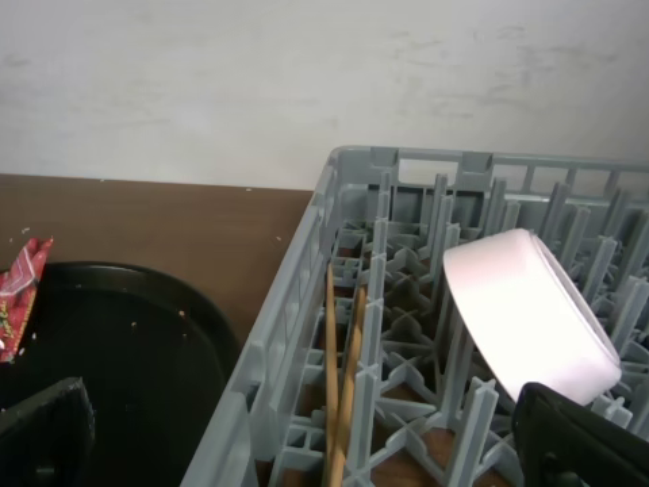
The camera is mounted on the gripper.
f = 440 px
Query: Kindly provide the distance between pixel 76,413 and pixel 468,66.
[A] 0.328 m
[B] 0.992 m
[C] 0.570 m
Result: [C]
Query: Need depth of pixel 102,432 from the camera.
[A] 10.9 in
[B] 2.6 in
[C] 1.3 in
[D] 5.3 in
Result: [A]
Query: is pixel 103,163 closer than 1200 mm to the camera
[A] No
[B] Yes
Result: [B]
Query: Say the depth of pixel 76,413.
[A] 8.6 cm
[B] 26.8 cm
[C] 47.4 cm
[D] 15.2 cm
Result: [A]
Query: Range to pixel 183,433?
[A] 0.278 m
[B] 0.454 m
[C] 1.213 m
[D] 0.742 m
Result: [A]
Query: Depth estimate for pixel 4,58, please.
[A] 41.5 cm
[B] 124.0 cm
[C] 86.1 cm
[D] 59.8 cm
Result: [D]
